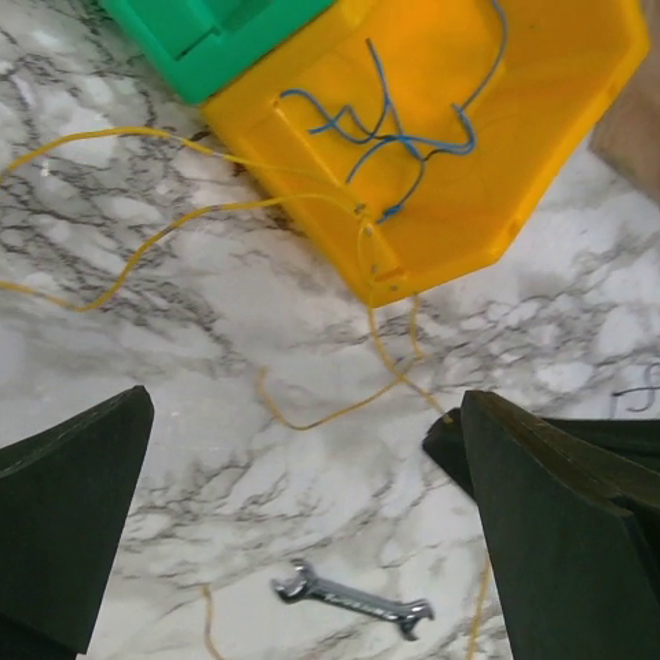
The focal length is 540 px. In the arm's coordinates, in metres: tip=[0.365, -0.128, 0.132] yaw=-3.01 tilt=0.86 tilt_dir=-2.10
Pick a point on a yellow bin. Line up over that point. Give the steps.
Yellow bin: at (574, 51)
Going straight down, the gripper lands at: (168, 329)
Gap right in the image ≈ 0.194 m
Gap up in the image ≈ 0.130 m
Image right, in the arm's axes = (cos(yaw), sin(yaw)) = (cos(-3.01), sin(-3.01)) = (-0.991, -0.131)
Image up, in the arm's axes = (-sin(yaw), cos(yaw)) = (0.131, -0.991)
Move = gap right × image right + gap up × image up = 0.194 × (-0.991, -0.131) + 0.130 × (0.131, -0.991) = (-0.175, -0.154) m
Goal = tip + move = (0.365, -0.128) + (-0.175, -0.154) = (0.190, -0.282) m
Length of the move = √((-0.175)² + (-0.154)²) = 0.233 m
Lined up before the move (within 0.02 m)? 0.233 ≥ 0.02, so no
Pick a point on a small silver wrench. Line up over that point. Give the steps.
Small silver wrench: at (305, 585)
Going straight down, the gripper lands at: (168, 329)
Gap right in the image ≈ 0.069 m
Gap up in the image ≈ -0.163 m
Image right, in the arm's axes = (cos(yaw), sin(yaw)) = (cos(-3.01), sin(-3.01)) = (-0.991, -0.131)
Image up, in the arm's axes = (-sin(yaw), cos(yaw)) = (0.131, -0.991)
Move = gap right × image right + gap up × image up = 0.069 × (-0.991, -0.131) + (-0.163) × (0.131, -0.991) = (-0.090, 0.152) m
Goal = tip + move = (0.365, -0.128) + (-0.090, 0.152) = (0.275, 0.024) m
Length of the move = √((-0.090)² + 0.152²) = 0.177 m
Lined up before the move (within 0.02 m)? 0.177 ≥ 0.02, so no
